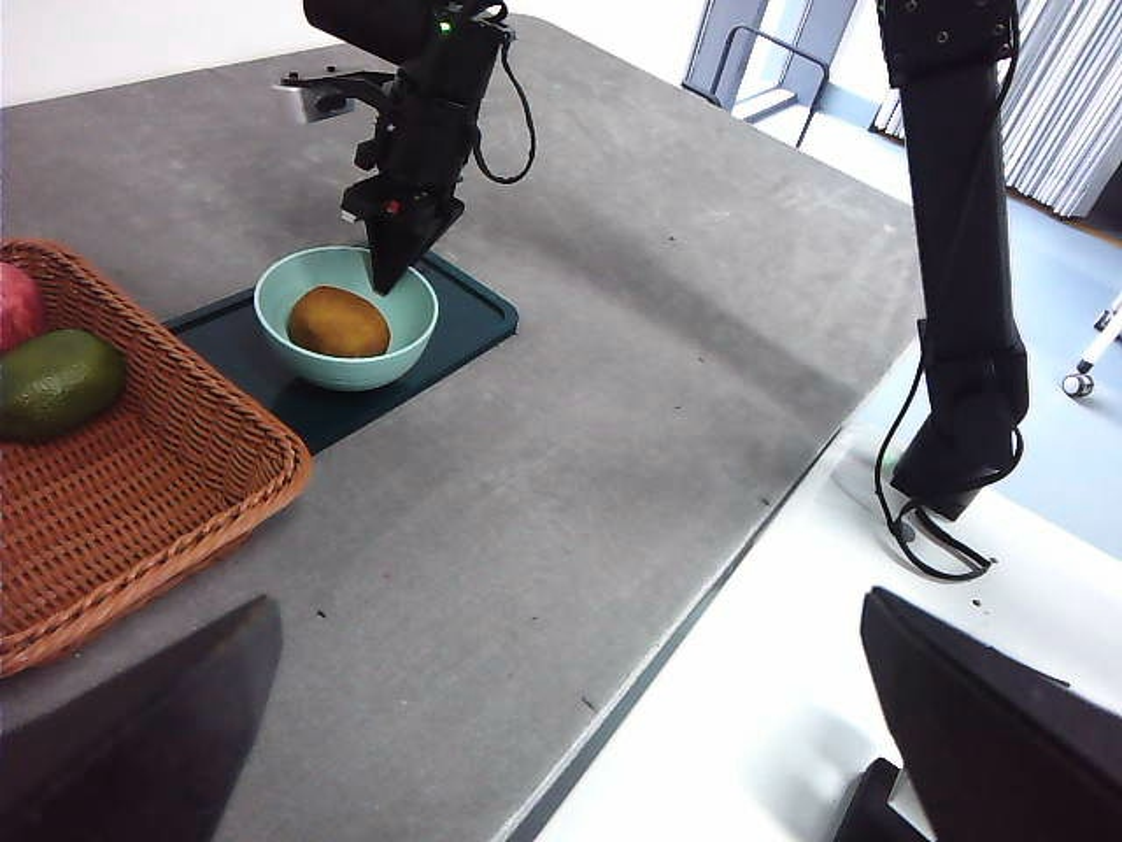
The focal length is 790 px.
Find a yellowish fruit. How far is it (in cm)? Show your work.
Pixel: (339, 321)
Opposite edges: (291, 311), (389, 336)
Apparent size = √((389 − 291)² + (336 − 311)²) = 101 px
Real size ≈ 7.0 cm
Distance = focal length × real size ÷ apparent size = 790 × 7.0 ÷ 101 = 54.8 cm
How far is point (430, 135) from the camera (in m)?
0.52
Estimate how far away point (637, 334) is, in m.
0.71
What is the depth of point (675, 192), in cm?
92.1
